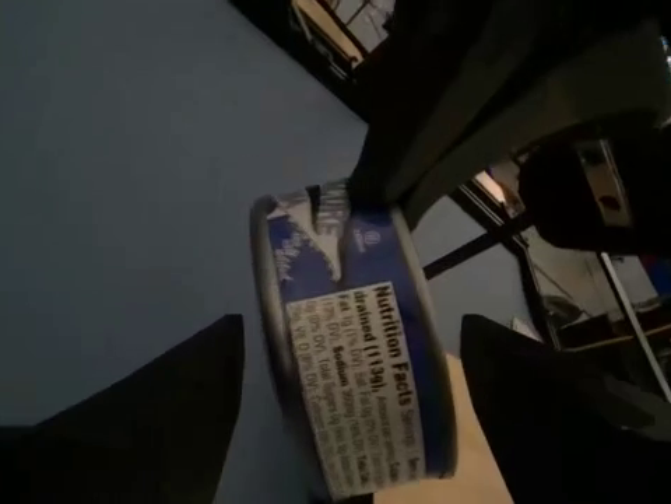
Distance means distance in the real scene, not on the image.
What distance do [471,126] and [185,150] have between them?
0.783 ft

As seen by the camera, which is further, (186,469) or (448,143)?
(448,143)

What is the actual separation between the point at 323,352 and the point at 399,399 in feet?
0.06

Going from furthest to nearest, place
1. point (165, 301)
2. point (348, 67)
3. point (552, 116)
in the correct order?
point (348, 67)
point (165, 301)
point (552, 116)

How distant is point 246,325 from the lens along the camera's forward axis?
271 millimetres

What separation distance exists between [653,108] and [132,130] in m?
0.26

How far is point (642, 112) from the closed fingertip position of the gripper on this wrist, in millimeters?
105

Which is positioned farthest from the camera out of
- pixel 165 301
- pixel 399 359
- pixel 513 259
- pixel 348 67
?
pixel 513 259

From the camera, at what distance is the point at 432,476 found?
0.320 feet

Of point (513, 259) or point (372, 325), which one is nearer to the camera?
point (372, 325)

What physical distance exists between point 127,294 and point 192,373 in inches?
6.73

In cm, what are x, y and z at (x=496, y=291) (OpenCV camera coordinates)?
(20.7, 5.1, 59.9)

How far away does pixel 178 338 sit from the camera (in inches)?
9.17

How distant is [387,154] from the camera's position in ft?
0.32

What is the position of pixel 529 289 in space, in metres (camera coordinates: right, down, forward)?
(0.284, 0.055, 0.686)

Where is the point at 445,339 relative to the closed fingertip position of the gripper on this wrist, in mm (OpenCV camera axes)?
(100, 64, 332)

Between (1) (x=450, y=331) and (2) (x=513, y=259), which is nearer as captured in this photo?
(1) (x=450, y=331)

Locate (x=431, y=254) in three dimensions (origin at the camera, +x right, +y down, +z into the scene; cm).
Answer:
(10.4, 0.2, 50.3)

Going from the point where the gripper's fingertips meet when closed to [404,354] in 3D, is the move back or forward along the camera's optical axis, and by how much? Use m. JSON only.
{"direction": "back", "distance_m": 0.020}

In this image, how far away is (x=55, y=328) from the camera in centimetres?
19.0

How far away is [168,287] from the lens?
0.24 metres

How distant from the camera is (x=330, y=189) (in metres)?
0.10

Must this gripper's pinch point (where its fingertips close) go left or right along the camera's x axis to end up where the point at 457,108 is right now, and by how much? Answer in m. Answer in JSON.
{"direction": "right", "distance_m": 0.022}

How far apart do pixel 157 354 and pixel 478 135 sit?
7.20 inches

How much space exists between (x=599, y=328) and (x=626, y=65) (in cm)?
254.2

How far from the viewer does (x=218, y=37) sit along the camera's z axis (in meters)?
0.39

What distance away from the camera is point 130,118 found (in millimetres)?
277
